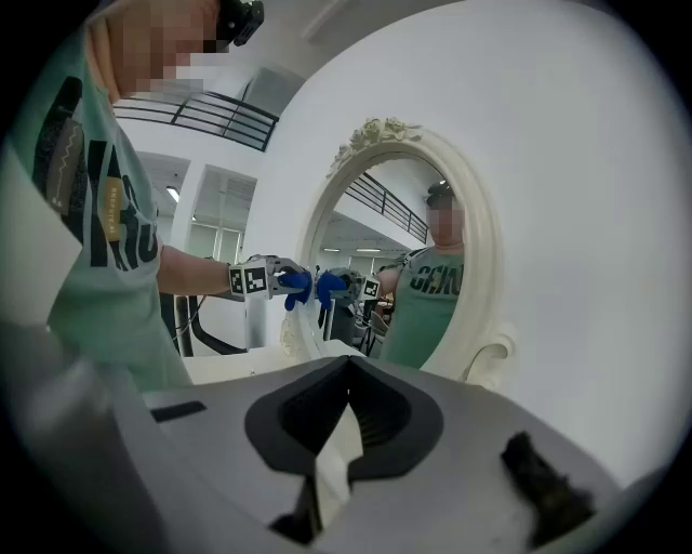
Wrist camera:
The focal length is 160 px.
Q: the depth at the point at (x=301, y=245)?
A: 52.8 cm
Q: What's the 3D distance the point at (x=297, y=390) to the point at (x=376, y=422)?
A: 4.9 cm
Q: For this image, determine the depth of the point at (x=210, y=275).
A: 31.6 cm
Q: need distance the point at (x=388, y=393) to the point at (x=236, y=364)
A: 73.2 cm
